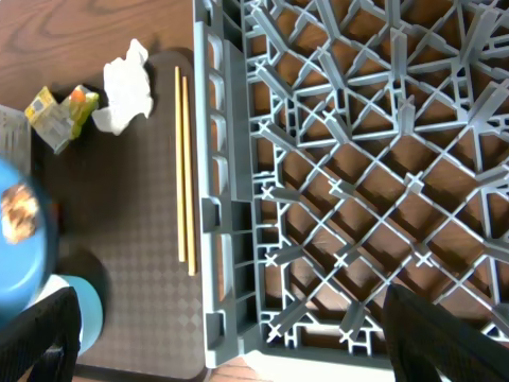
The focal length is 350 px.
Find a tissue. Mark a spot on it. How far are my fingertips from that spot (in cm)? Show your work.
Where the fingertips would meet: at (234, 315), depth ≈ 9.5 cm
Tissue: at (126, 77), depth ≈ 43.7 cm
Ahead = object depth - fingertip depth = 43.7 - 9.5 = 34.2 cm
Right of the fingertips ≈ -13.8 cm
Down from the fingertips ≈ -17.6 cm
Total distance = sqrt(ahead^2 + right^2 + down^2) = sqrt(34.2^2 + (-13.8)^2 + (-17.6)^2) = 40.9 cm
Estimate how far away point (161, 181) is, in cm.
42.9
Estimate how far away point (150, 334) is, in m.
0.42
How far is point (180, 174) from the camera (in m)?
0.41
